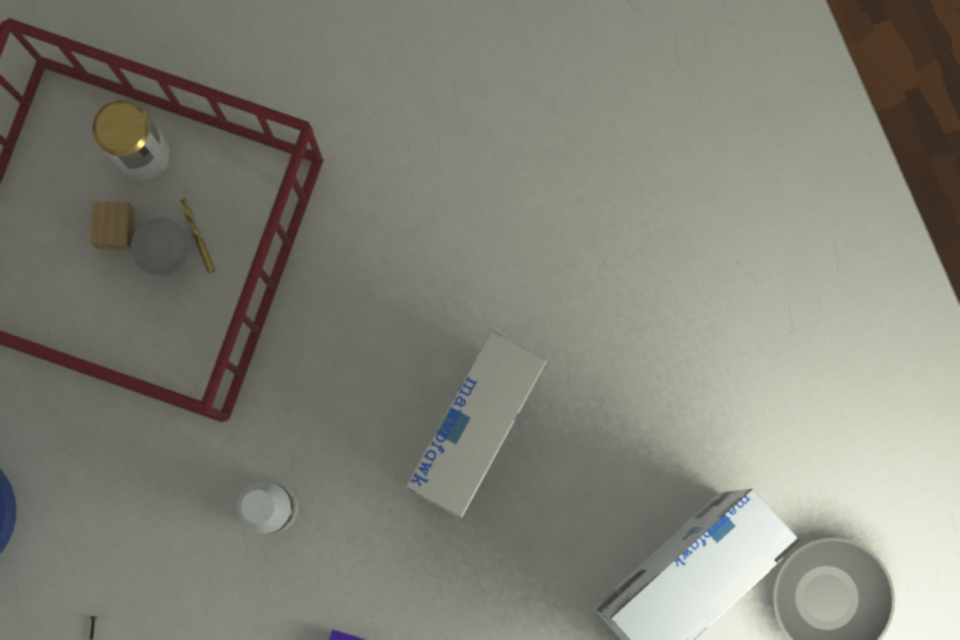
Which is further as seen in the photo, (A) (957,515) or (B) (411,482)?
(A) (957,515)

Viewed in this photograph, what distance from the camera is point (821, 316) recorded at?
6.190 ft

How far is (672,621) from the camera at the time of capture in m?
1.645

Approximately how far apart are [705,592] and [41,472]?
0.664m

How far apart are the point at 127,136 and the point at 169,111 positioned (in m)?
0.137

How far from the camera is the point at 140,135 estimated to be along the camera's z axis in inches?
69.33

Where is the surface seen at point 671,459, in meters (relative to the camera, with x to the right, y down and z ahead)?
(0.188, 0.137, 1.869)

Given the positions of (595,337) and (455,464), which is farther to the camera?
(595,337)

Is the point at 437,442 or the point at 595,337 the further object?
the point at 595,337

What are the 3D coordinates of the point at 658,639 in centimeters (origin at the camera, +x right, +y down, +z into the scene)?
(15.4, 27.6, 164.3)

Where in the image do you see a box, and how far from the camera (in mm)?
(699, 570), 1650 mm

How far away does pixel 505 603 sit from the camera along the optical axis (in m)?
1.852

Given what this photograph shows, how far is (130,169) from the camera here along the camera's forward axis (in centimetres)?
182.9

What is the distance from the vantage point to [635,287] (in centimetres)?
188.7

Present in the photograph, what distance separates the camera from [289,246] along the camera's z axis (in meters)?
1.875

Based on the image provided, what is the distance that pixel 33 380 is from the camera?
186.9cm

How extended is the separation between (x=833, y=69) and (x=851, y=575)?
1.654 feet

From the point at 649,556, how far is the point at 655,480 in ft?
0.244
